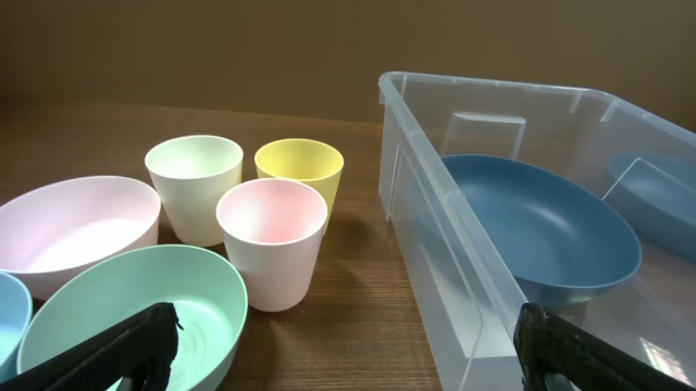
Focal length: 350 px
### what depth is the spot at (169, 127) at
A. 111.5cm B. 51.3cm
B. 51.3cm

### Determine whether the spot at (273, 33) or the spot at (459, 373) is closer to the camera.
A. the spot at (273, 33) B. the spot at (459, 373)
B. the spot at (459, 373)

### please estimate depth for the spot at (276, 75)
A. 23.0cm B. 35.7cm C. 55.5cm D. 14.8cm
C. 55.5cm

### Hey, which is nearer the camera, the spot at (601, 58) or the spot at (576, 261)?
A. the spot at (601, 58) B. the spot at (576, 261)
B. the spot at (576, 261)

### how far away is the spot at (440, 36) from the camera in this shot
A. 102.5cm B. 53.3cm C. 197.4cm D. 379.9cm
B. 53.3cm

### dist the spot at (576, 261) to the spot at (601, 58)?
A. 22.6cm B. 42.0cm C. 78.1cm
B. 42.0cm

